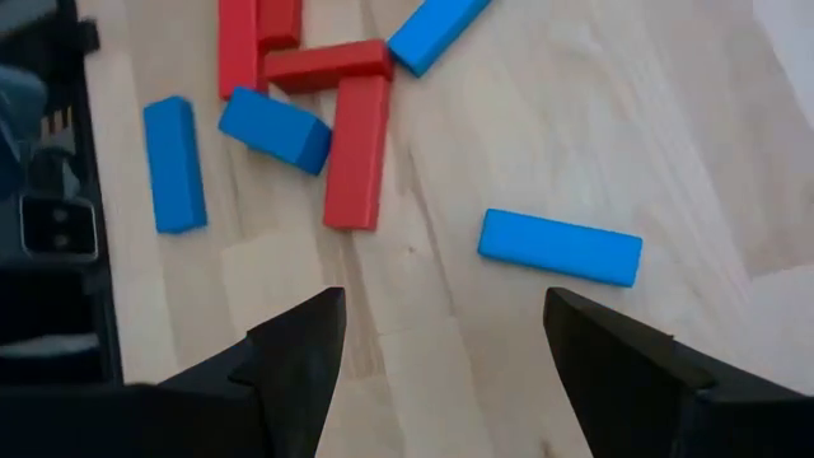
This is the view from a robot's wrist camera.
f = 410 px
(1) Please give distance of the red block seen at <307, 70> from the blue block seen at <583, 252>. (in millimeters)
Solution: 182 millimeters.
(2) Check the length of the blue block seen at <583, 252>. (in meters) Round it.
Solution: 0.07 meters.
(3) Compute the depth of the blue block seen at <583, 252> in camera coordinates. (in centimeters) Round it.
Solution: 19 centimeters.
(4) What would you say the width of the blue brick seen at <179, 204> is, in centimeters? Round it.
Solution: 3 centimeters.
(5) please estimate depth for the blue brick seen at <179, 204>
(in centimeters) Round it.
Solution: 26 centimeters.
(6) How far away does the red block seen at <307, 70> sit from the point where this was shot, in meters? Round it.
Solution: 0.24 meters.
